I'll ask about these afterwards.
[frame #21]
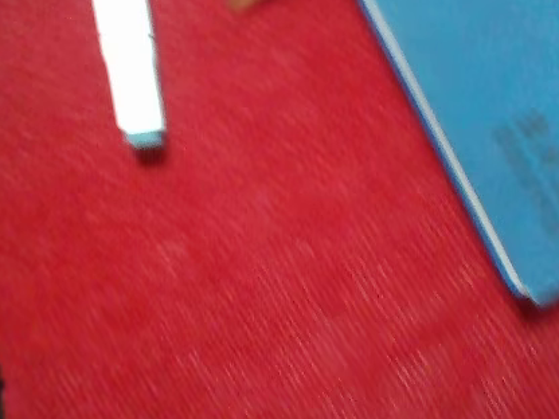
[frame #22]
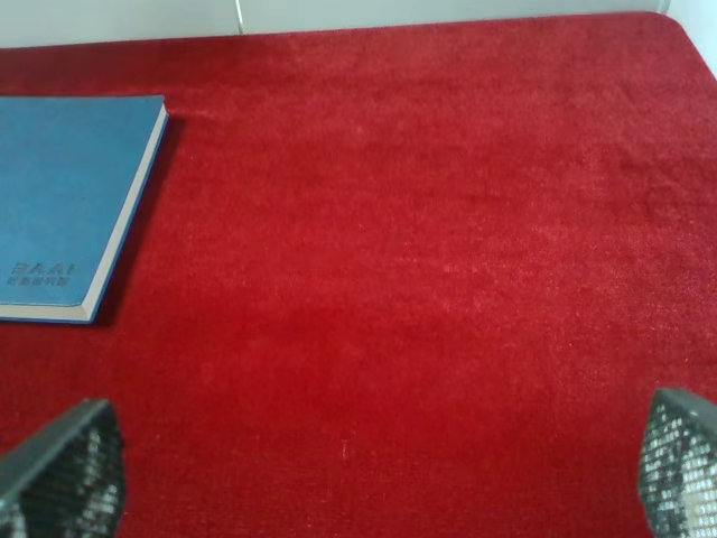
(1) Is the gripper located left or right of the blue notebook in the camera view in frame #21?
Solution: left
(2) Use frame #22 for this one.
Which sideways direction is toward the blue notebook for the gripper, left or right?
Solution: left
